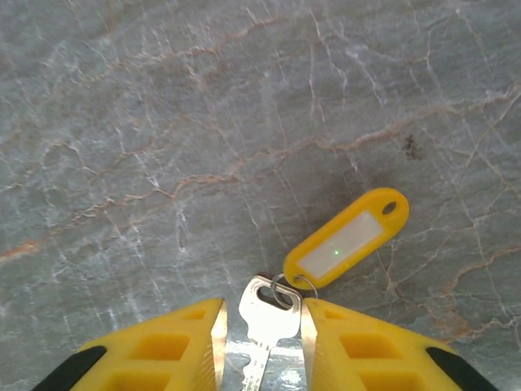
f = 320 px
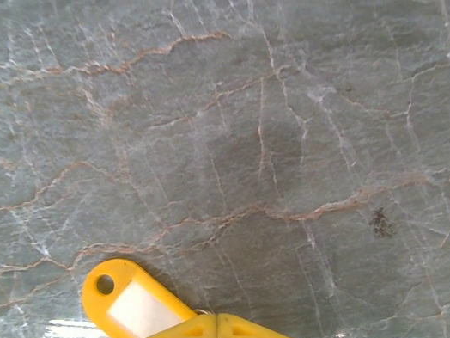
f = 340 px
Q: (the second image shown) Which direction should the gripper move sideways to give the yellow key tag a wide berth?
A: right
